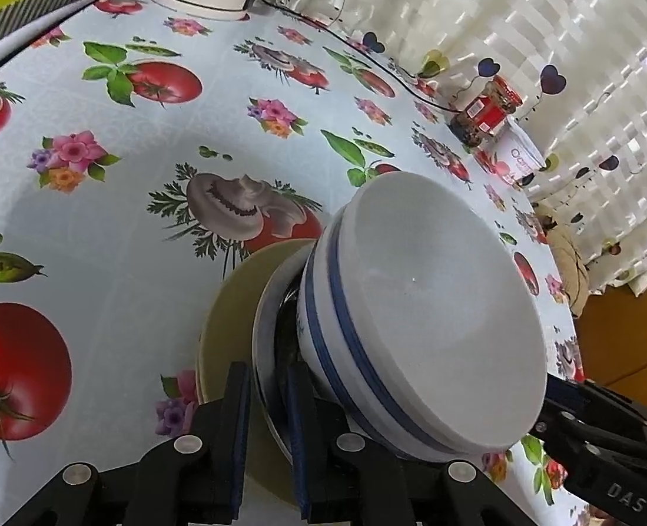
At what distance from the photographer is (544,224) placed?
30.35 inches

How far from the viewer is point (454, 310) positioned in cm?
15.5

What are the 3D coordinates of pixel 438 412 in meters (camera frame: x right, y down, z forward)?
(0.032, 0.039, 0.089)

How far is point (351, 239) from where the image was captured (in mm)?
99

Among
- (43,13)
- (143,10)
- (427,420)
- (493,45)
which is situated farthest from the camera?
(493,45)

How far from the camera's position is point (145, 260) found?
178 millimetres

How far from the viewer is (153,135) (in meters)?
0.223

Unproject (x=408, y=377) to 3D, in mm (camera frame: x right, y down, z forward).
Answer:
(22, 28, 86)

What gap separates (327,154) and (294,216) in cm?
9.3

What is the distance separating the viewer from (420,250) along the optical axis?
6.02 inches

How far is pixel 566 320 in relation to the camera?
47.3 cm

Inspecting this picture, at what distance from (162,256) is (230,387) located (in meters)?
0.115

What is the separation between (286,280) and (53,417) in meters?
0.121

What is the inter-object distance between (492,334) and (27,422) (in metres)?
0.209

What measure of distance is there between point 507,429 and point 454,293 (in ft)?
0.225

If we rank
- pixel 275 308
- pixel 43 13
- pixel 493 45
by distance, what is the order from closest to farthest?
pixel 275 308 < pixel 43 13 < pixel 493 45

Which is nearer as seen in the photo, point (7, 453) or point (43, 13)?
point (7, 453)

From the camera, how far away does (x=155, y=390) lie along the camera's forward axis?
0.149m

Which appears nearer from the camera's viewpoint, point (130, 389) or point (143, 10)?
point (130, 389)

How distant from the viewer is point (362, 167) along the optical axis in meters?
0.337

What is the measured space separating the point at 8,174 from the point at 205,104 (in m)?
0.165

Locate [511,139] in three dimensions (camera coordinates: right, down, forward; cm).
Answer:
(34.2, -22.0, 56.0)

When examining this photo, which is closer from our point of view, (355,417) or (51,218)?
(355,417)
